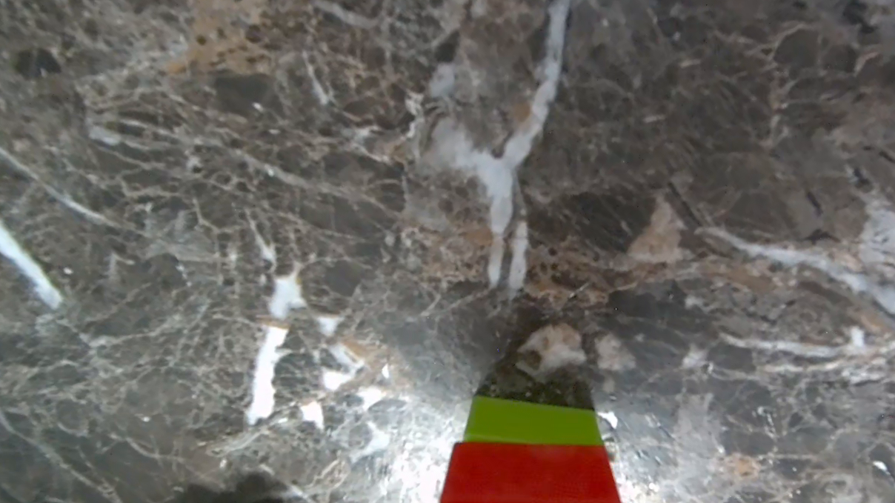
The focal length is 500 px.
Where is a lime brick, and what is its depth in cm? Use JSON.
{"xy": [503, 421], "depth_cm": 11.5}
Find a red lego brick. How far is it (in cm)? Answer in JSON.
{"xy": [527, 498], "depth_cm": 8.6}
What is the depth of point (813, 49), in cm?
11.1
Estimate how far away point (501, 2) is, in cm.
11.0
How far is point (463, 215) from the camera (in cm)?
11.9
